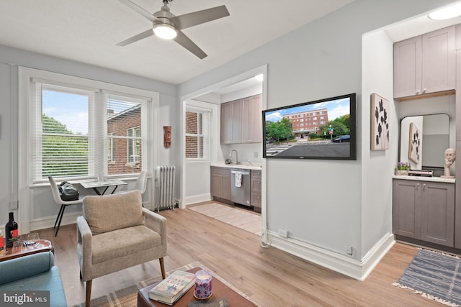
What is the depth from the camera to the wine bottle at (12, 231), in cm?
201.0
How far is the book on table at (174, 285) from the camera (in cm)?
143.5
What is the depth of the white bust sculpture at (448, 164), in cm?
296.3
